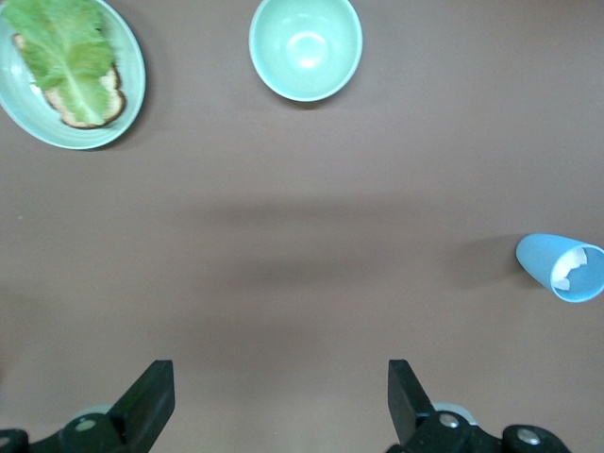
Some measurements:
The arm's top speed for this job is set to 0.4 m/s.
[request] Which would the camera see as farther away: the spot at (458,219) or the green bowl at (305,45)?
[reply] spot at (458,219)
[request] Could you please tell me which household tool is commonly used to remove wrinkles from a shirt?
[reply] A clothes iron.
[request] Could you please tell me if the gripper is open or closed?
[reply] It is open.
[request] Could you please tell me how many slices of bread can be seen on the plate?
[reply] There is one slice of bread visible on the plate.
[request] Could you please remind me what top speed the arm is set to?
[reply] The arm's top speed is set to 0.4 m/s.
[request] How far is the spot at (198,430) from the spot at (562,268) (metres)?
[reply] 0.626
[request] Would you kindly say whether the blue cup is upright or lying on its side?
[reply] The blue cup is lying on its side.
